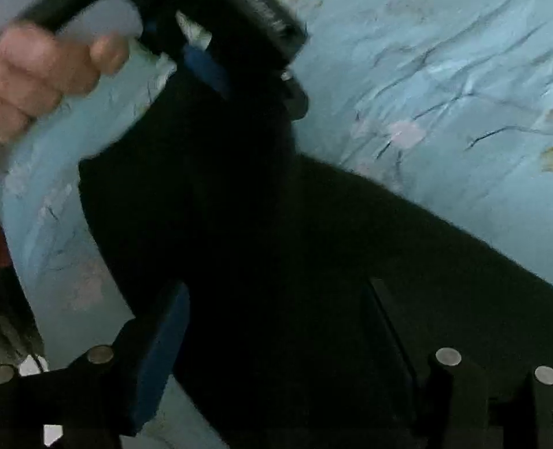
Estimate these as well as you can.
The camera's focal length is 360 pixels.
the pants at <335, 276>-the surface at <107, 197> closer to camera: the pants at <335, 276>
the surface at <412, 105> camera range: 24.7 cm
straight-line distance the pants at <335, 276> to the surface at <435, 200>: 7.9 cm
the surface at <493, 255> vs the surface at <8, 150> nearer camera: the surface at <493, 255>
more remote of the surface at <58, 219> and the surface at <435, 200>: the surface at <58, 219>
